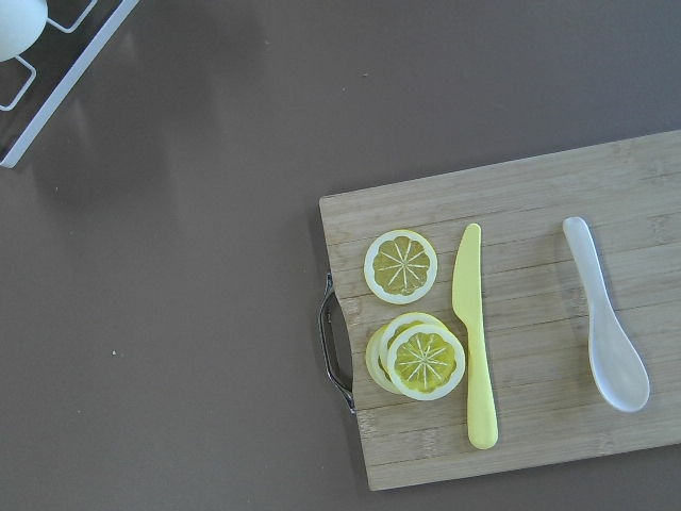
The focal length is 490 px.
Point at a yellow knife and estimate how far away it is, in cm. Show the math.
Position in the image: (466, 298)
Opposite edges: (463, 234), (482, 448)
Size in pixels = sqrt((482 - 463)^2 + (448 - 234)^2) = 215 px
True size: about 16.5 cm
Depth = focal length * true size / size in pixels = 490 * 16.5 / 215 = 37.6 cm
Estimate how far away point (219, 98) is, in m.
0.429
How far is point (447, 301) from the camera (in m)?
0.391
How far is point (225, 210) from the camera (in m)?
0.423
